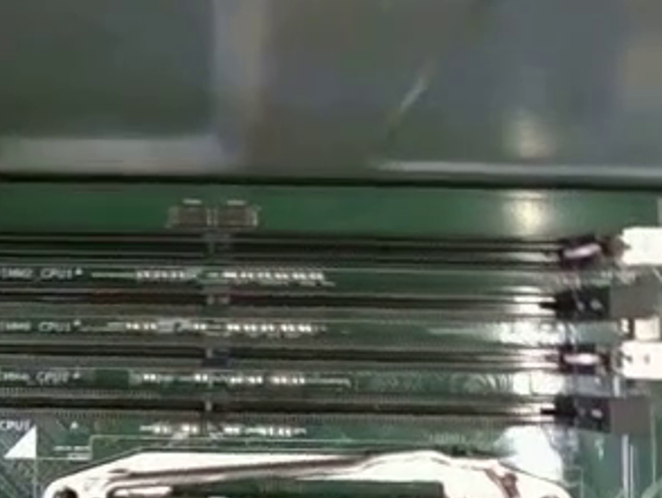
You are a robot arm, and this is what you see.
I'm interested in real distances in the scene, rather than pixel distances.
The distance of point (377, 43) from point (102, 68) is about 4 centimeters.
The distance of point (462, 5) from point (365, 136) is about 5 centimeters.
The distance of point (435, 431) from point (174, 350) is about 5 centimeters.
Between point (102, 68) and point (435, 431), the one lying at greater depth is point (435, 431).
